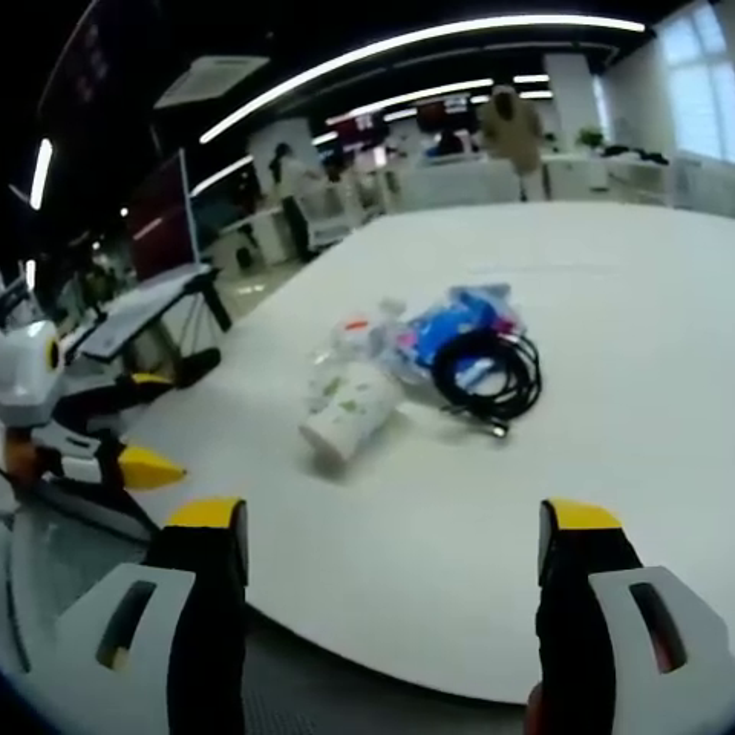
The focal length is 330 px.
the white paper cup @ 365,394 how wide 56 millimetres
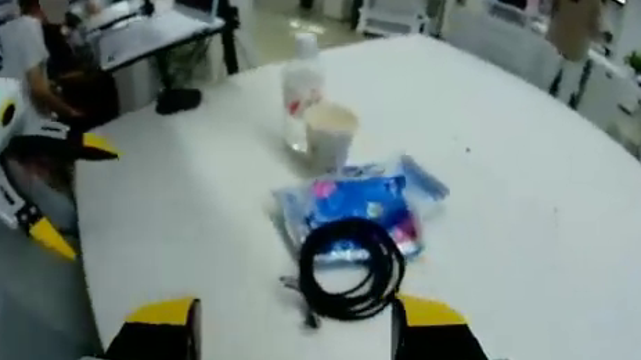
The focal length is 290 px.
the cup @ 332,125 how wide 58 millimetres
